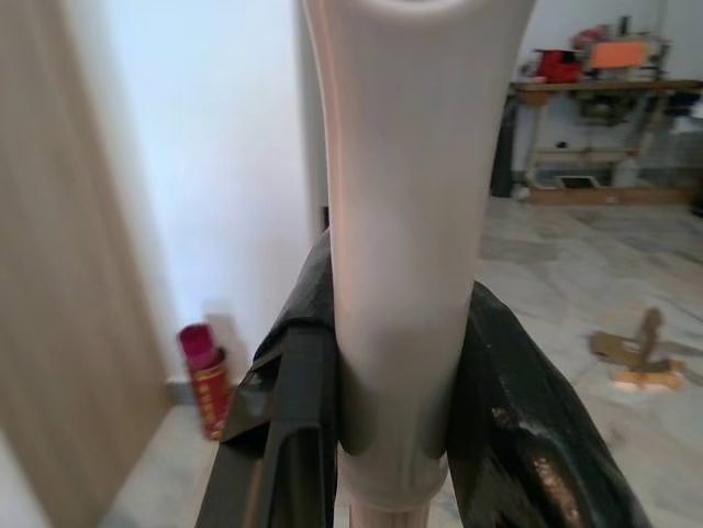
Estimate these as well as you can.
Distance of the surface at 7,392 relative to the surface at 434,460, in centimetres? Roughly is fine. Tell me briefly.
The distance from the surface at 434,460 to the surface at 7,392 is 94 cm.
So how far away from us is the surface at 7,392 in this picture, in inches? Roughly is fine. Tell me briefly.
The surface at 7,392 appears at a camera distance of 30 in.
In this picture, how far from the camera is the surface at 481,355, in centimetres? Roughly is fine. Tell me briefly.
In this image, the depth of the surface at 481,355 is roughly 6 cm.
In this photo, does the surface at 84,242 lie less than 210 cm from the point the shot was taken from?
yep
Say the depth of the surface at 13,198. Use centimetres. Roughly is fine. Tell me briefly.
The surface at 13,198 has a depth from the camera of 78 cm.
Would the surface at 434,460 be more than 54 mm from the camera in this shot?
yep
